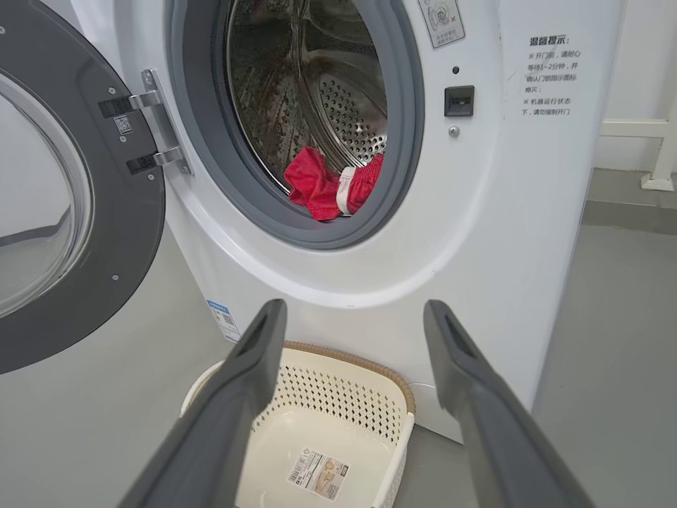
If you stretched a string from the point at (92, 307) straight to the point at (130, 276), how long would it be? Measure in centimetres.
approximately 6.4 centimetres
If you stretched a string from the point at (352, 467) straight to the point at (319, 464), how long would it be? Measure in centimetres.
approximately 5.1 centimetres
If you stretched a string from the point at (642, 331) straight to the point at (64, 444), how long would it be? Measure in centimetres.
approximately 108.7 centimetres
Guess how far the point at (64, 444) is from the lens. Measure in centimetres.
approximately 60.0 centimetres
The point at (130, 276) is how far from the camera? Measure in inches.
approximately 19.4 inches
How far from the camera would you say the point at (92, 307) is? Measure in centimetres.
approximately 47.1 centimetres
